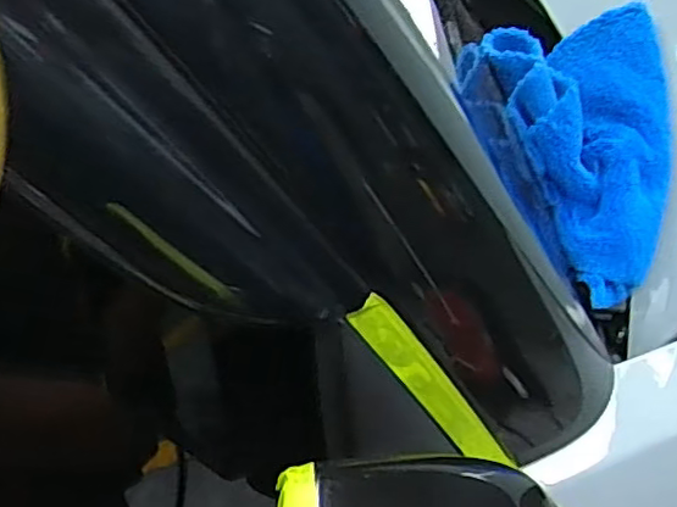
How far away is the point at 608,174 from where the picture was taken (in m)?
0.52

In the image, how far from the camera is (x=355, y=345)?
331 millimetres

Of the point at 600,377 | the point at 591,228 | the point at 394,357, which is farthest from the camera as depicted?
the point at 591,228

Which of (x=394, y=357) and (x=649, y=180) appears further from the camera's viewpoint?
(x=649, y=180)

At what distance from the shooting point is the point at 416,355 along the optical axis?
35.4 cm

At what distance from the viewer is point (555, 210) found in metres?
0.53

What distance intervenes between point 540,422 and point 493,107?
22.3cm

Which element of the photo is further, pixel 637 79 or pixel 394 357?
pixel 637 79

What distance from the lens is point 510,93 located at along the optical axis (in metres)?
0.53

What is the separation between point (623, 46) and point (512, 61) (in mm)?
83

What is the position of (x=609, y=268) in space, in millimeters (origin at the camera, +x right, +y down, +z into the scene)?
(187, 11, 509)

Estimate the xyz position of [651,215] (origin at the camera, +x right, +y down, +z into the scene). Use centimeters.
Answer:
(21.9, -2.7, 51.5)

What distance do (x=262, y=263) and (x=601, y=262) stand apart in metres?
0.30

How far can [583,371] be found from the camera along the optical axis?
0.47 meters

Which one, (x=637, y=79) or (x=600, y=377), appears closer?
(x=600, y=377)

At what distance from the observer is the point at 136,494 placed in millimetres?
602

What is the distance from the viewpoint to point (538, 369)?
19.10 inches

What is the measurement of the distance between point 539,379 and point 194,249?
0.28 meters

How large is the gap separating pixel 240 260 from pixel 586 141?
0.33 m

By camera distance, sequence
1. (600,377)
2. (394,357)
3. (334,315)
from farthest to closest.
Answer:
1. (600,377)
2. (394,357)
3. (334,315)

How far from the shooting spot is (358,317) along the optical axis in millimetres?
326

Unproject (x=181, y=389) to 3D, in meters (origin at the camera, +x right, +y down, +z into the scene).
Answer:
(-0.130, 0.112, 0.612)

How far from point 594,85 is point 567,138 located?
0.06 m
